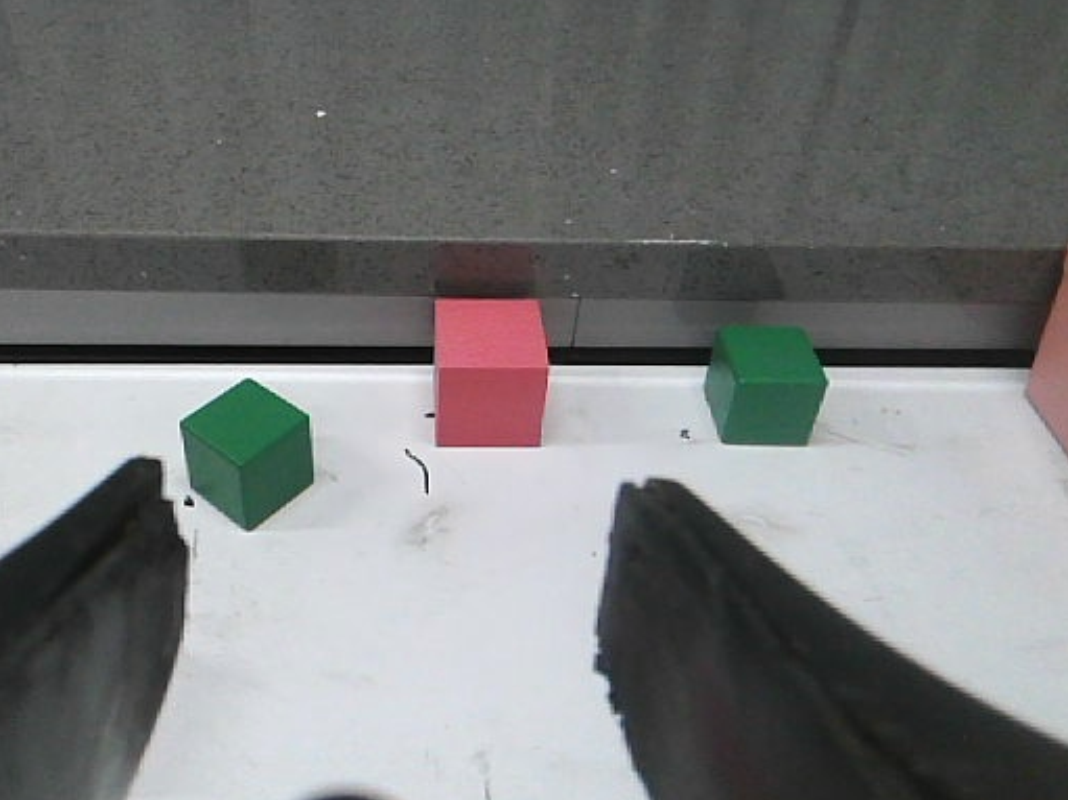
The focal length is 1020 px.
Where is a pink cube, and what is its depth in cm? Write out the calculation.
Position in the image: (492, 362)
Edge pixels: (492, 299), (492, 445)
Apparent size = 445 - 299 = 146 px
Actual size ≈ 8.2 cm
Distance from the camera = focal length · actual size / apparent size = 1020 · 8.2 / 146 = 57.3 cm
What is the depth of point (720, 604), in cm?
8.9
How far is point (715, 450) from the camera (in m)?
0.576
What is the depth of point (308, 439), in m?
0.531
